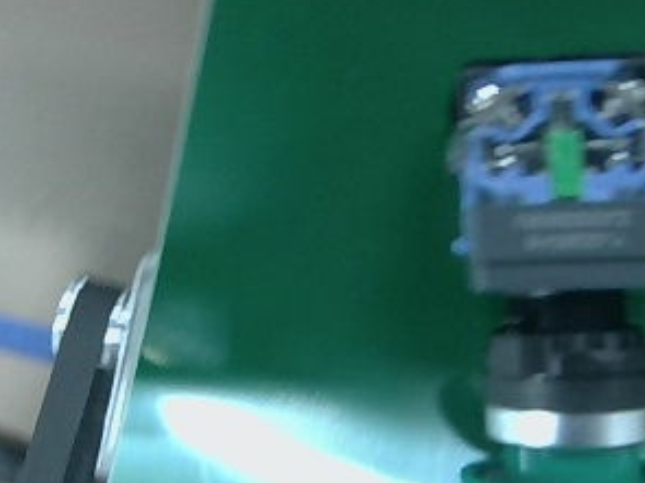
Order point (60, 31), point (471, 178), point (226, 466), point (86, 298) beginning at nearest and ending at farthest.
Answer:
point (471, 178)
point (226, 466)
point (86, 298)
point (60, 31)

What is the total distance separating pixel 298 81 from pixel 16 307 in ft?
0.42

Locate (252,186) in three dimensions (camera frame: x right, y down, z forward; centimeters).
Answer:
(-1.3, -1.1, 19.5)

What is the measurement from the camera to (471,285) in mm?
191

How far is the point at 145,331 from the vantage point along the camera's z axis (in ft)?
0.66

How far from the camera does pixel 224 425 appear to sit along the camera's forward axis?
0.653 ft

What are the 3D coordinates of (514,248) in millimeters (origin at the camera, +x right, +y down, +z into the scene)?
(33, 1, 177)

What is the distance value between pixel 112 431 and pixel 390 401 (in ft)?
0.19

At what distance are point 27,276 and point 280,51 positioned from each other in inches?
4.87

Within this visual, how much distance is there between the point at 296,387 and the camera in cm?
19.7

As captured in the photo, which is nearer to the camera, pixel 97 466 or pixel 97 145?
pixel 97 466

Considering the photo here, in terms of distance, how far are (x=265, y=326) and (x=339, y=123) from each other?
0.04 m

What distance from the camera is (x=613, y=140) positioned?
6.93 inches

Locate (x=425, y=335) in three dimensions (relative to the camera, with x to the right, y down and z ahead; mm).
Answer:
(19, 18, 193)

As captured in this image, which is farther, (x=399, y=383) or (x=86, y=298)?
(x=86, y=298)

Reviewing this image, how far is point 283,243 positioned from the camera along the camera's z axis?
7.67 inches

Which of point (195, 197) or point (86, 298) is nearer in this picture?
point (195, 197)

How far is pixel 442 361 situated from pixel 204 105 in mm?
67

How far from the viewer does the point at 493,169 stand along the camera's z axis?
0.18 metres

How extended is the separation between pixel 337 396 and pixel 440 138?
0.05 m

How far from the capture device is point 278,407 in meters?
0.20

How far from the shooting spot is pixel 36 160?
27.7 centimetres

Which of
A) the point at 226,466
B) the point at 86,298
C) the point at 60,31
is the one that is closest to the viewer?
the point at 226,466
